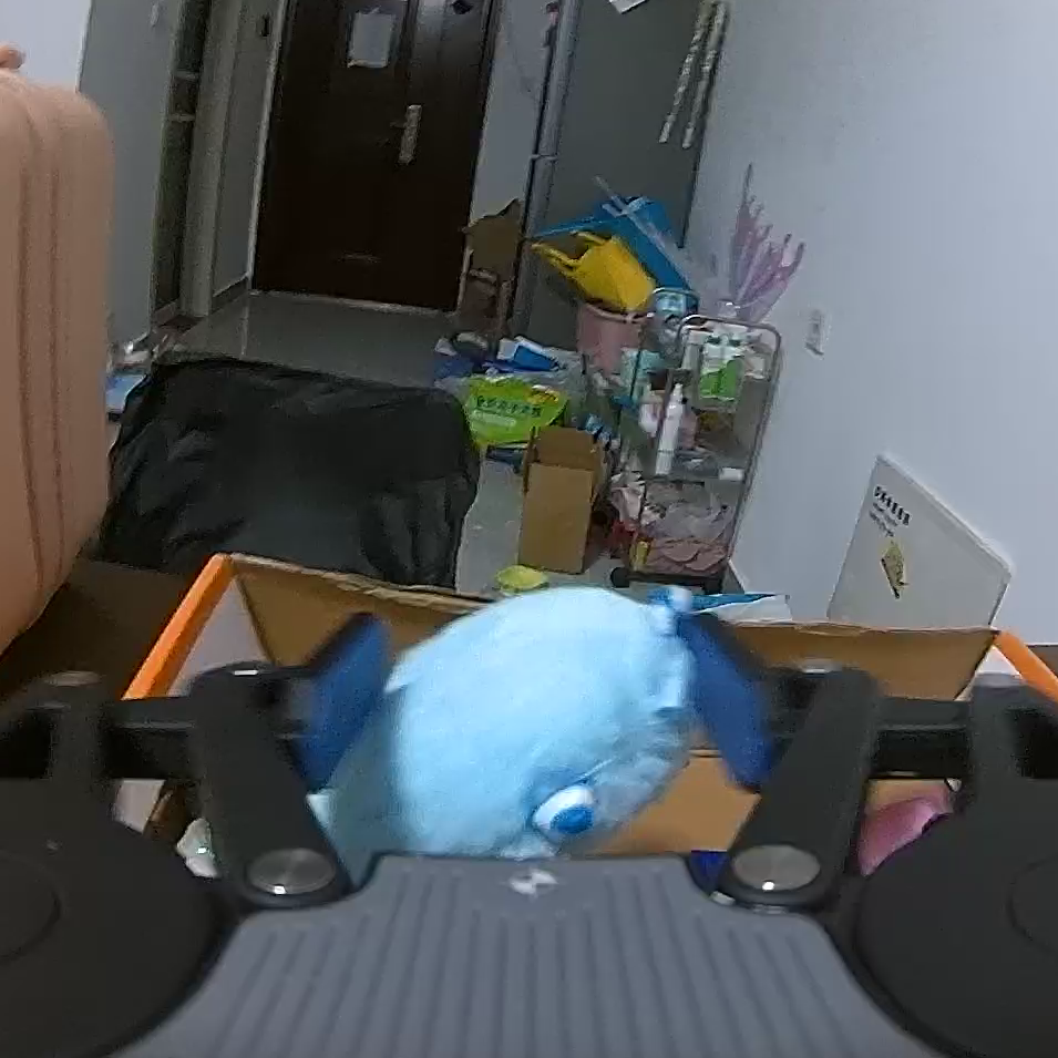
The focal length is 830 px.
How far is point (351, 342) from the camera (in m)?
3.856
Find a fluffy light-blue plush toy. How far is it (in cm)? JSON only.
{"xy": [519, 733], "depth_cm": 11.9}
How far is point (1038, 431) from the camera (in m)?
0.940
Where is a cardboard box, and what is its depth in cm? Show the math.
Pixel: (562, 469)
Edges: (523, 495), (593, 503)
Size in pixels = sqrt((593 - 523)^2 + (503 - 495)^2) = 70 px
Actual size: about 16.9 cm
Distance = focal length * actual size / size in pixels = 830 * 16.9 / 70 = 200.4 cm
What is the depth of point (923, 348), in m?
1.257
